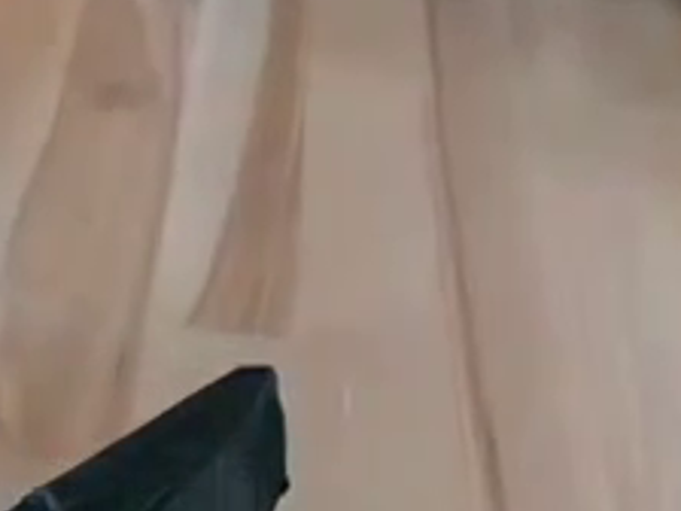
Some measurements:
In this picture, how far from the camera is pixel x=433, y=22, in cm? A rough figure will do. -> 44
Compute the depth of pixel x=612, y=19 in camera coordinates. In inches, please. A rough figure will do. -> 19
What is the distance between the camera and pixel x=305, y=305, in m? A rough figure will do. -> 0.31
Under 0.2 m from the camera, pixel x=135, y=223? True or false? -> false
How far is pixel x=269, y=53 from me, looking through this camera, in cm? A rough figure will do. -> 40
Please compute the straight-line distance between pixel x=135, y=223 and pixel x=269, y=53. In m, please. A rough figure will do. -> 0.11
